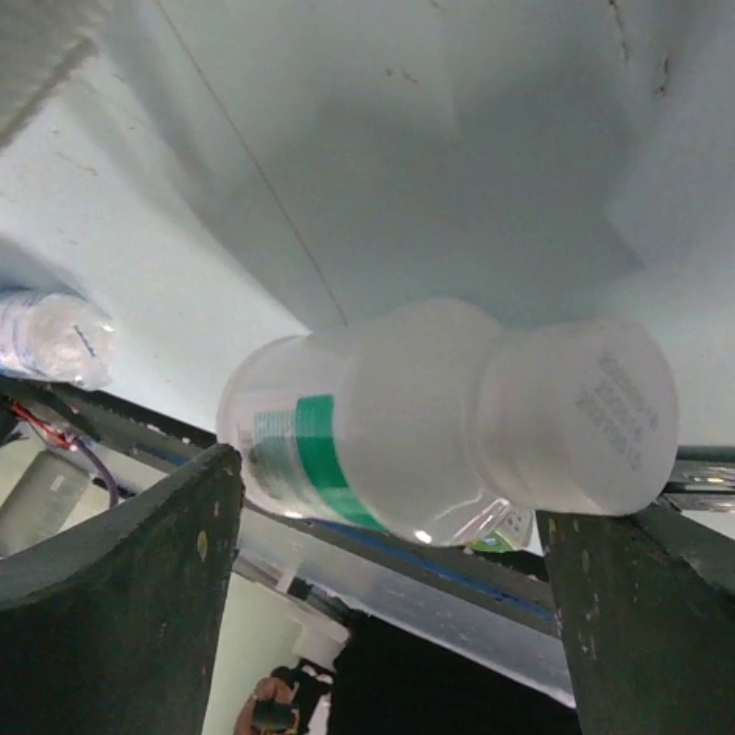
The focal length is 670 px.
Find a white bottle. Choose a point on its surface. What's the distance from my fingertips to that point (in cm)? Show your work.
Where the fingertips would meet: pixel (387, 454), depth ≈ 14.9 cm
White bottle: pixel (414, 421), depth ≈ 10.7 cm
Forward = object depth - fingertip depth = 10.7 - 14.9 = -4.2 cm
Right of the fingertips ≈ 0.4 cm
Down from the fingertips ≈ -1.0 cm
Total distance = √(forward² + right² + down²) = √((-4.2)² + 0.4² + (-1.0)²) = 4.3 cm
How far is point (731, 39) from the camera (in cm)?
6.8
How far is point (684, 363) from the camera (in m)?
0.119
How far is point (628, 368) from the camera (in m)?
0.094
